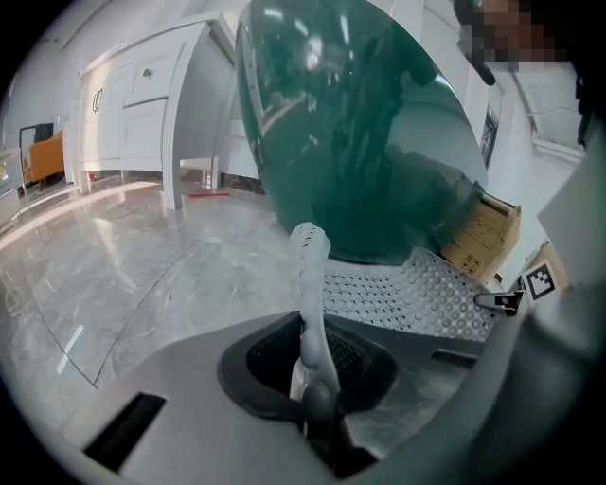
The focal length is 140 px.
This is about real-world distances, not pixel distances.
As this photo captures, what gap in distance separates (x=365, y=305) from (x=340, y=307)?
0.228 ft

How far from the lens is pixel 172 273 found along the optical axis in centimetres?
24.0

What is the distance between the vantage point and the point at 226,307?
0.226 metres

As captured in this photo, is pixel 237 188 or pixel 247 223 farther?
pixel 237 188

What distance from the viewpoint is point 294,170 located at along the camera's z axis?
0.326m

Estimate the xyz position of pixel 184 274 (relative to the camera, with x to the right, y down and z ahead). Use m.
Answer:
(-0.250, 0.067, 0.250)

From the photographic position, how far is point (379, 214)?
1.127 ft

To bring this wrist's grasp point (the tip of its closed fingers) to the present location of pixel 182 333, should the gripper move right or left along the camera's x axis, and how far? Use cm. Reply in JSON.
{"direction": "left", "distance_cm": 19.3}

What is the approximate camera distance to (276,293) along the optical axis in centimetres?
28.4

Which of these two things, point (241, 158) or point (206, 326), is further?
point (241, 158)

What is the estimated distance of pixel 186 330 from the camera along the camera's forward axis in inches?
6.57

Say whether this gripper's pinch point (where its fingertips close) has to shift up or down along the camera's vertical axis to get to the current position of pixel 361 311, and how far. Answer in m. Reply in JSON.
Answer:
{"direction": "down", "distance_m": 0.100}

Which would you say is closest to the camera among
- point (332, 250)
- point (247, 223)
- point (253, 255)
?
point (253, 255)

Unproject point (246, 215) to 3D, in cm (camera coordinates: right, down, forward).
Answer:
(-23.0, -11.1, 56.4)

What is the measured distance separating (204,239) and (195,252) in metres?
0.065

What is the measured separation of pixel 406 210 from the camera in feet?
1.091

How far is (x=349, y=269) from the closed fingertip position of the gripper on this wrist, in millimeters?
341

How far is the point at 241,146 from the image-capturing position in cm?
71.0

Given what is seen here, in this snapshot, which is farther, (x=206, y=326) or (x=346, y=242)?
(x=346, y=242)

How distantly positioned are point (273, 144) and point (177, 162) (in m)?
0.410

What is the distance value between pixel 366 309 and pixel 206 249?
420 mm

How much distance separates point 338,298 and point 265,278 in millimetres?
172

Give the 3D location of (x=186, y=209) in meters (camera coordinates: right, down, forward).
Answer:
(-0.465, -0.131, 0.475)

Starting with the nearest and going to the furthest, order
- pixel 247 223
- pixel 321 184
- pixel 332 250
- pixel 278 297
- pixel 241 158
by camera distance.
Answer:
pixel 278 297, pixel 321 184, pixel 332 250, pixel 247 223, pixel 241 158

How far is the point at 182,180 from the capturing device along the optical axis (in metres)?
0.783

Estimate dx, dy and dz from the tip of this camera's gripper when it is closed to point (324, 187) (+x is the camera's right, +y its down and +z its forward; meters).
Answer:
(0.044, -0.185, 0.215)

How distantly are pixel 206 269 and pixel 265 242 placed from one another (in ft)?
0.623
